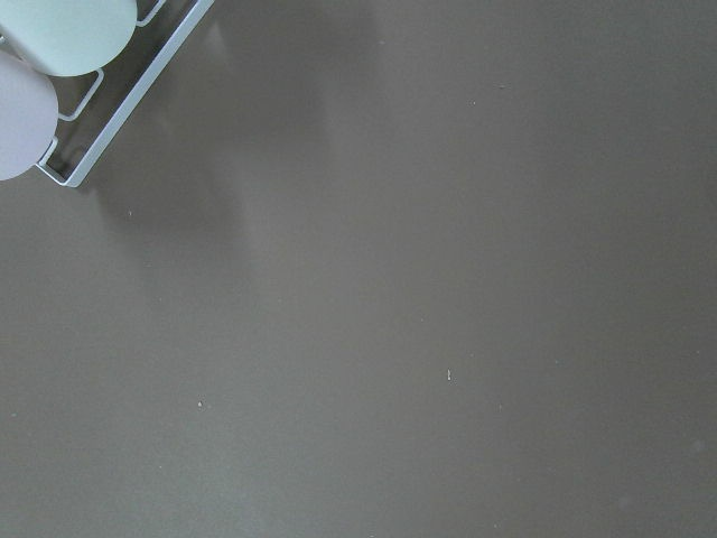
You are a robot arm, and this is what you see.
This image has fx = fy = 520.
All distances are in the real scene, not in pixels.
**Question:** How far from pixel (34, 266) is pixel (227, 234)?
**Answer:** 15.5 cm.

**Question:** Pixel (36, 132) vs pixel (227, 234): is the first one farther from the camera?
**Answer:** No.

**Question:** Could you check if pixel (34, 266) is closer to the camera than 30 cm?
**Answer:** No.

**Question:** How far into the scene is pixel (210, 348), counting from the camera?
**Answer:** 38.9 cm.

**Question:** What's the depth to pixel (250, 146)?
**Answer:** 38.0 cm.

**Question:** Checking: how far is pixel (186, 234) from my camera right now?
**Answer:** 38.7 cm.

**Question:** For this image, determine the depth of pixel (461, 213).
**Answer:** 37.0 cm.

